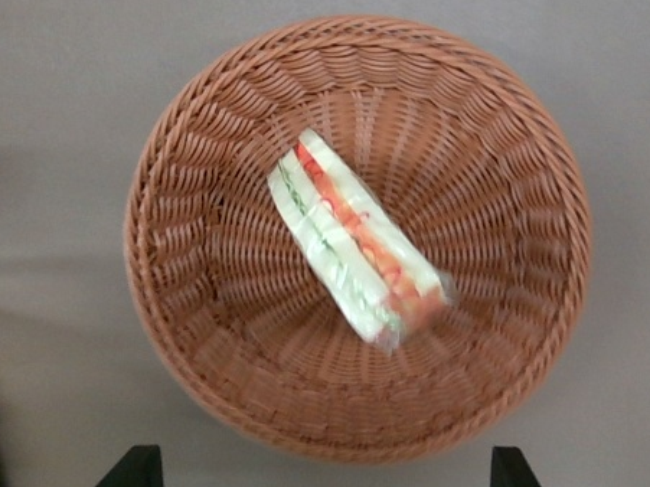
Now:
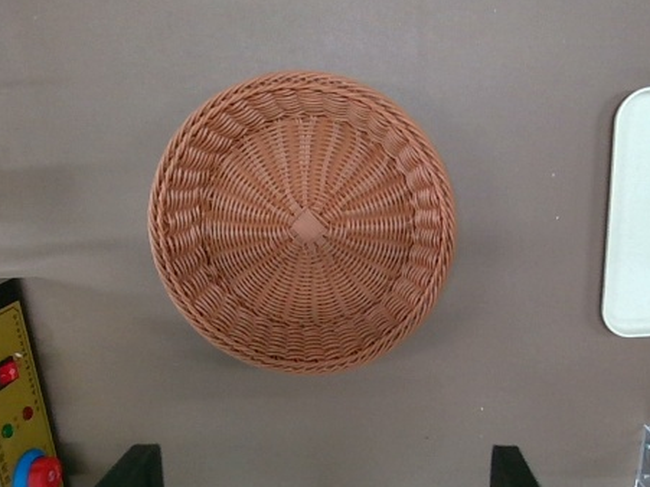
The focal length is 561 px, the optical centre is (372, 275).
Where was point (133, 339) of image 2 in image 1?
[110, 391]
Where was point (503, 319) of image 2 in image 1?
[625, 385]
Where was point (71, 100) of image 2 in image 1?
[12, 50]
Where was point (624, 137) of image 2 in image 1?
out of view
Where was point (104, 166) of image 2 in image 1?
[65, 152]
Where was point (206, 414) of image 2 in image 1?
out of view
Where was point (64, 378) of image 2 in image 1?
[17, 436]
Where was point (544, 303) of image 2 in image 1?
out of view
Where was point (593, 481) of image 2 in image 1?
out of view
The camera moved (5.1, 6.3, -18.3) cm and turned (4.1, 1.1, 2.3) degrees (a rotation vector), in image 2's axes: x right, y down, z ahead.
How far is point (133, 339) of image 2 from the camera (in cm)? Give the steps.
Same point in image 1: (110, 391)
Lens distortion: small
Without the rotation = (110, 391) rotated by (-4.1, -1.1, -2.3) degrees = (98, 446)
Shift in y = 446 - 339 = 107 px
Pixels from centre = 446 - 275 = 171 px
Depth = (focal length × move down - pixels from centre × move ahead) / shift = (561 × 6.3 - 171 × (-18.3)) / 107 = (3534.3 - (-3129.3)) / 107 = 6663.6 / 107 = 62.3 cm
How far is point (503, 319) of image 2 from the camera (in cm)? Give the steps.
Same point in image 1: (625, 385)
Lens distortion: small
Without the rotation = (625, 385) rotated by (-4.1, -1.1, -2.3) degrees = (621, 416)
Shift in x = 621 - 503 = 118 px
Pixels from centre = 621 - 372 = 249 px
Depth = (focal length × move right - pixels from centre × move ahead) / shift = (561 × 5.1 - 249 × (-18.3)) / 118 = (2861.1 - (-4556.7)) / 118 = 7417.8 / 118 = 62.9 cm
